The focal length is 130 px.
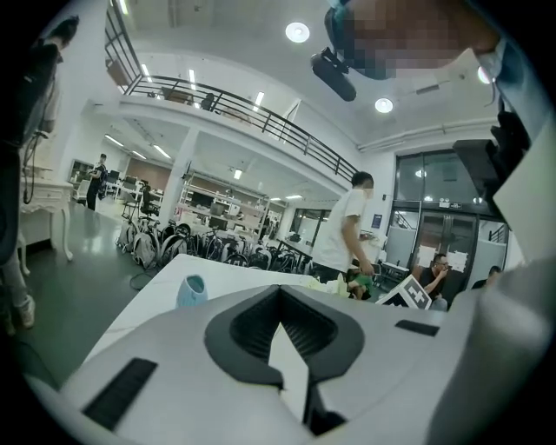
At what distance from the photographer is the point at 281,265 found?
250.3 centimetres

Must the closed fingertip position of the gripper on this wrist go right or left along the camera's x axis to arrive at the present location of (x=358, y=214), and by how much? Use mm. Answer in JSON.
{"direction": "right", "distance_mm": 502}

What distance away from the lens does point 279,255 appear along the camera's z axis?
2569mm

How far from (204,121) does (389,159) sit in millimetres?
5387

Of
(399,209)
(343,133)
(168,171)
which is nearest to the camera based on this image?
(399,209)

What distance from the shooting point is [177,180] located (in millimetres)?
2060

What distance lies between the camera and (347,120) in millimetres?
3522

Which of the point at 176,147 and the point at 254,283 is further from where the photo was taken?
the point at 176,147

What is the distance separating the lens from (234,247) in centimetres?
205.3

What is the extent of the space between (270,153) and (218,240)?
2.129 m

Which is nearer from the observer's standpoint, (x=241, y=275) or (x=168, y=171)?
(x=241, y=275)

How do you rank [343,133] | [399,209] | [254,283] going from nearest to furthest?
[254,283] → [399,209] → [343,133]

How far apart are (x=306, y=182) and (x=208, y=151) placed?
2968mm

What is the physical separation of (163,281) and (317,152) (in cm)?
404.5

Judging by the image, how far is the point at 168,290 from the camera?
0.829 ft

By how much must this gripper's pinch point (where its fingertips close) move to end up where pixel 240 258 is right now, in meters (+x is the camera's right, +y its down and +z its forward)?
(-0.493, 0.428, 1.533)

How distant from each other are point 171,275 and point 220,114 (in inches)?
140.95

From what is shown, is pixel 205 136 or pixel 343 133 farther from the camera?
pixel 343 133

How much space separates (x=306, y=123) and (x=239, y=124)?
205.5 cm

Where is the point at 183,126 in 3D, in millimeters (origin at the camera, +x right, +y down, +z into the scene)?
(-1923, -1963, 1998)

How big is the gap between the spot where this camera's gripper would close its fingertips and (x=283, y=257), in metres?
2.539

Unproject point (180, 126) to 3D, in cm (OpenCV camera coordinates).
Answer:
(-202.1, -198.9, 199.6)

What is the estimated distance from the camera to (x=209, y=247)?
1793mm

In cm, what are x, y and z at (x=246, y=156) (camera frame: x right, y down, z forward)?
(-77.8, -165.2, 304.2)

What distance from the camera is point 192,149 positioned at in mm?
2160

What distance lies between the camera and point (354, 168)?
12.941 ft

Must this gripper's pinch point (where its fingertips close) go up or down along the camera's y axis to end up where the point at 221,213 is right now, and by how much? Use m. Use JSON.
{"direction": "up", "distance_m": 0.229}
